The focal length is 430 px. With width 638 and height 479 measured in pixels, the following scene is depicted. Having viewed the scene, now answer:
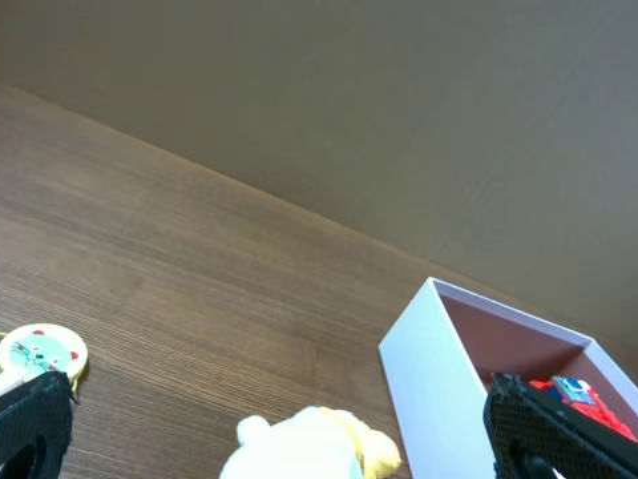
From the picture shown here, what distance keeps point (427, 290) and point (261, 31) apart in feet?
1.218

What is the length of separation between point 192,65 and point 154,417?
0.443 meters

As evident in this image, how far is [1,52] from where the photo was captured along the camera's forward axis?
53.3 cm

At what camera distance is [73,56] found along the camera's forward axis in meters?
0.537

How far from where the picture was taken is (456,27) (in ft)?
1.721

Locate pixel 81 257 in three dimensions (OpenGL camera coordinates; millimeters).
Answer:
(-199, -15, -346)

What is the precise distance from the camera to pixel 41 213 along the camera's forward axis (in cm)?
36.7

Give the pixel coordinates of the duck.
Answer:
(309, 446)

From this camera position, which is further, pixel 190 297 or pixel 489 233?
pixel 489 233

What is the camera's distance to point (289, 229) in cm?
55.9

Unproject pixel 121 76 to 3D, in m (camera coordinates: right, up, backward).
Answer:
(-0.261, 0.216, -0.549)

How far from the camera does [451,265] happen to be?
0.685 meters

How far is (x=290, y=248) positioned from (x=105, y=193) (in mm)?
215

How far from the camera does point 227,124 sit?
0.580 meters

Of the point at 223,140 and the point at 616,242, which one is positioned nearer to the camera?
the point at 223,140

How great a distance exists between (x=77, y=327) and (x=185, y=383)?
0.085 meters

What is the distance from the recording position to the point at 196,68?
54.5 cm

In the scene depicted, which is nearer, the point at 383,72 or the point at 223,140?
the point at 383,72
